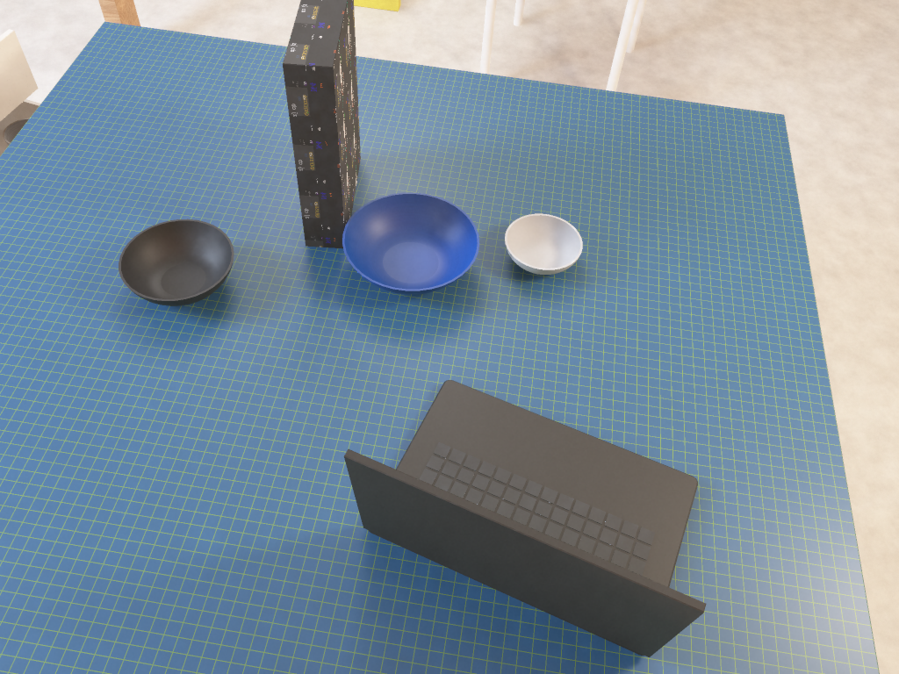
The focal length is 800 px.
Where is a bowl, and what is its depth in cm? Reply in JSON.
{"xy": [176, 261], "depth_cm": 109.9}
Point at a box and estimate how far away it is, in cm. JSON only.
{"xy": [324, 116], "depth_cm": 95.7}
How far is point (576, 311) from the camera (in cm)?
108.8
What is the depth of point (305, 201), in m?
1.067
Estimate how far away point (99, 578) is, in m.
0.832
